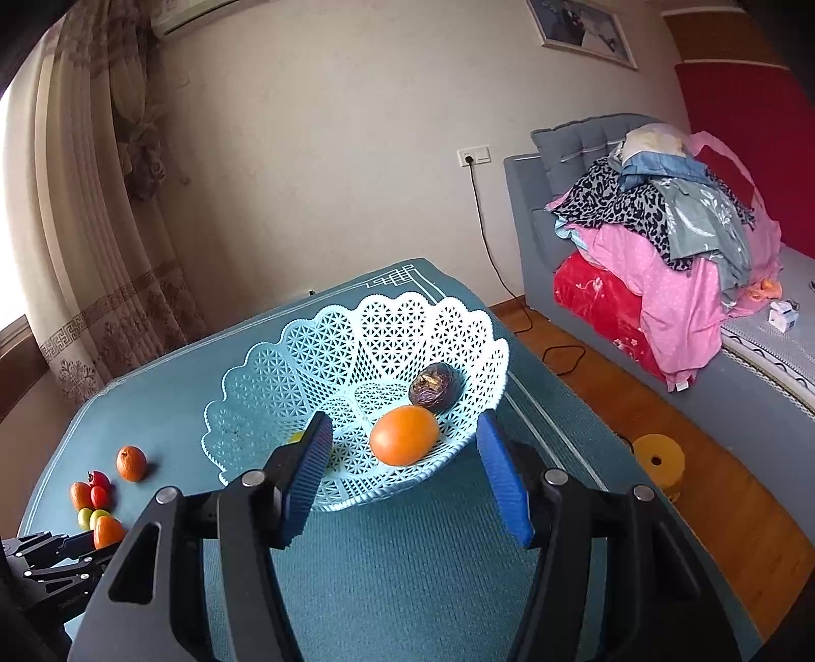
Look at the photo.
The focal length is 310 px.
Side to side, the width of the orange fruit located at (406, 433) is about 1.7 inches.
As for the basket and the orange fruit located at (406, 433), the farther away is the basket.
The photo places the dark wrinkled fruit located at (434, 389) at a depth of 8.3 inches.
